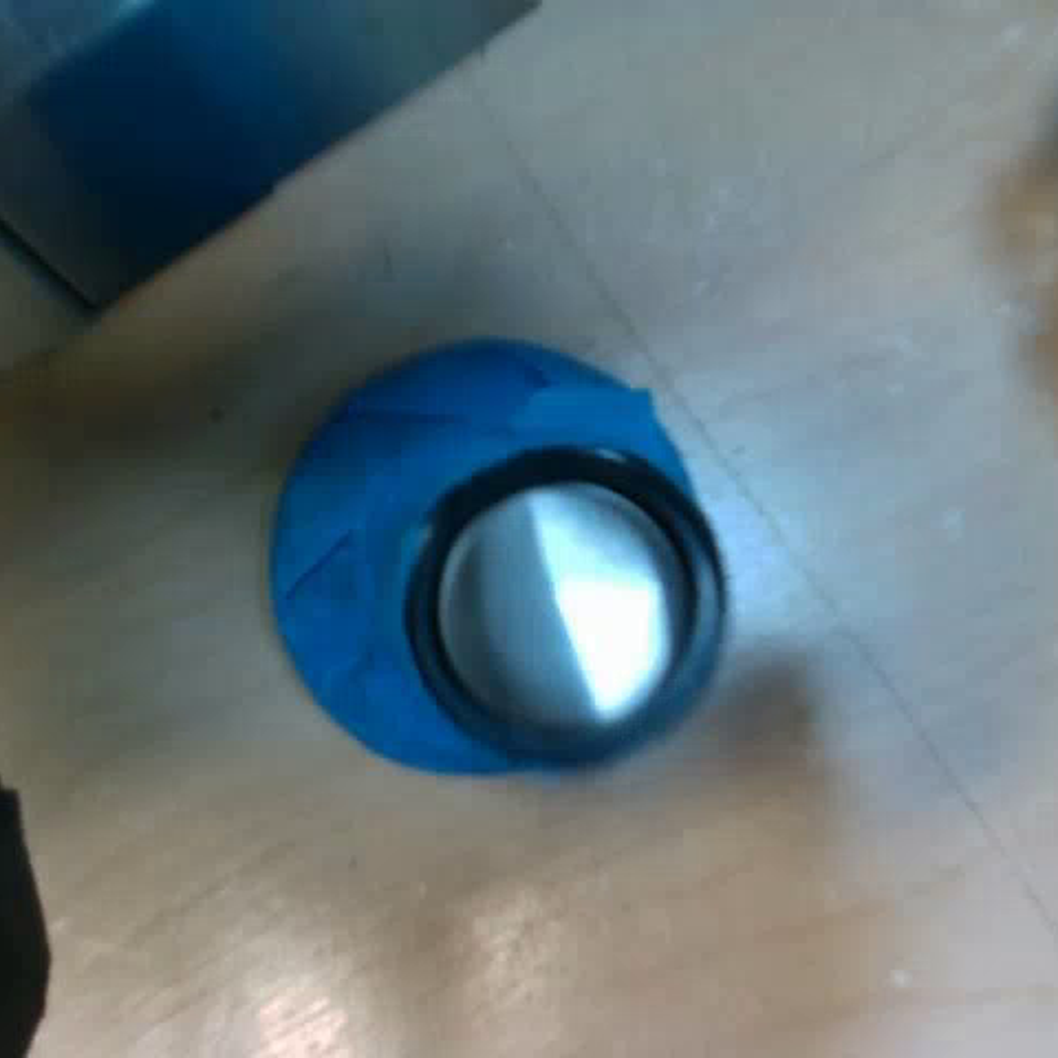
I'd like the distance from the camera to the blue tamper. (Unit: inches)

5.8

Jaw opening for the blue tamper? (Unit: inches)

2.0

